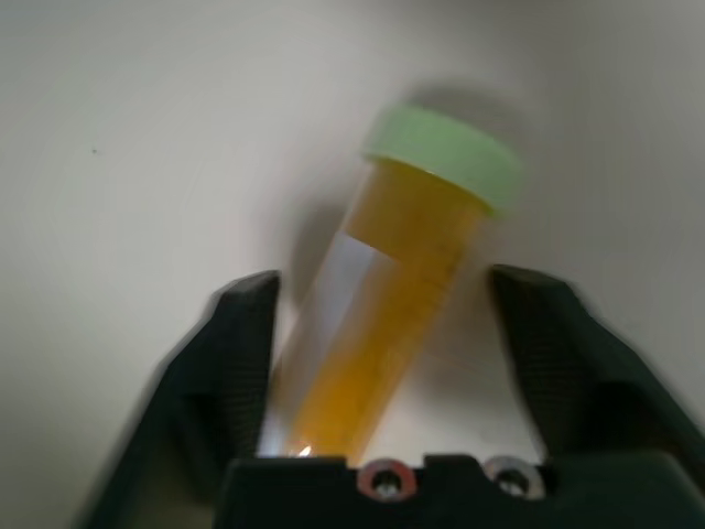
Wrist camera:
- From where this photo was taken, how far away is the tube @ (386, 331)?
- 9.2 centimetres
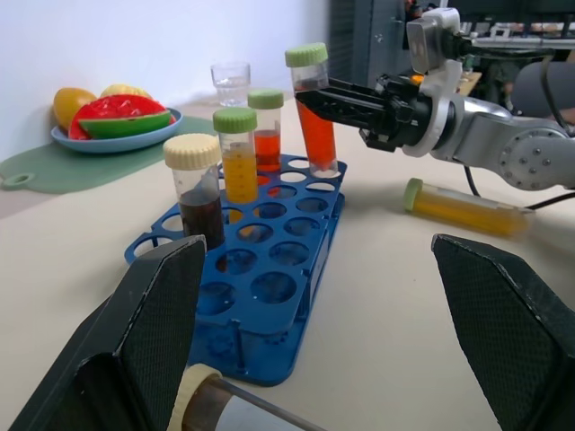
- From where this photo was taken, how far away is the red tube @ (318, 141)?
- 34.2 centimetres
